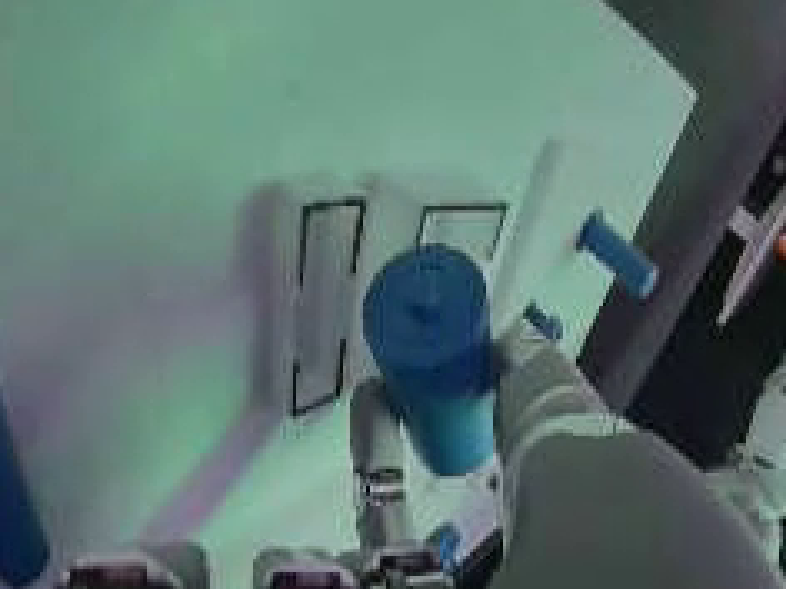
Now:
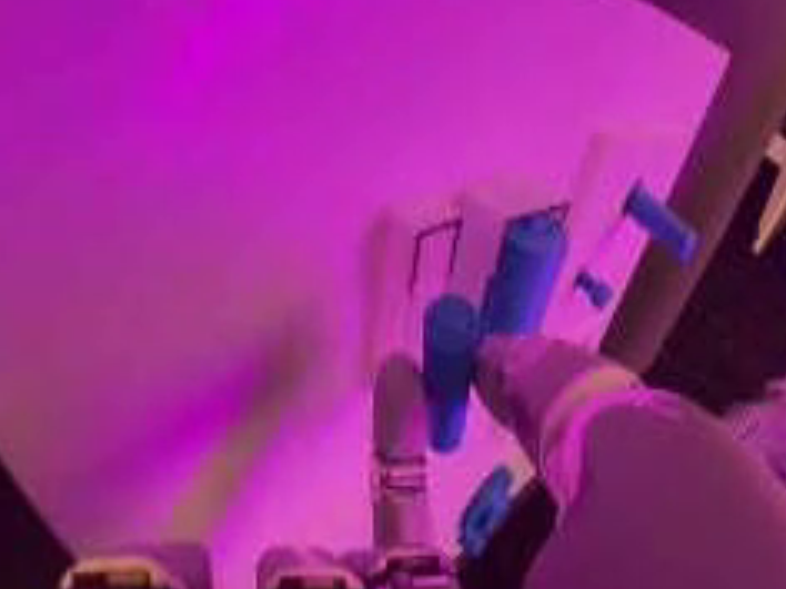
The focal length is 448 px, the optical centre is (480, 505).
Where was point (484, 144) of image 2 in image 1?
[411, 125]
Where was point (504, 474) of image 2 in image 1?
[451, 531]
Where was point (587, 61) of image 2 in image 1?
[539, 54]
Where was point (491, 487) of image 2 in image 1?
[441, 537]
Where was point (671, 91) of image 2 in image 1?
[635, 116]
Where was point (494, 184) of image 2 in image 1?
[423, 175]
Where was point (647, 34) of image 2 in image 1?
[609, 42]
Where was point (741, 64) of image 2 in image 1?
[710, 109]
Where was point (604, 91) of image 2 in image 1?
[559, 96]
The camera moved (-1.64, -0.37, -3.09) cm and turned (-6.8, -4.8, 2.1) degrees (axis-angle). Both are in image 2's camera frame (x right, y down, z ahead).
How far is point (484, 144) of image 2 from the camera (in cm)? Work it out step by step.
Same point in image 1: (411, 125)
Lens distortion: too large to triangulate
Depth by eye ≈ 13.4 cm
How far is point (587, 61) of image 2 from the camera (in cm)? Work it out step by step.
Same point in image 1: (539, 54)
Lens distortion: too large to triangulate
Depth by eye ≈ 14.2 cm
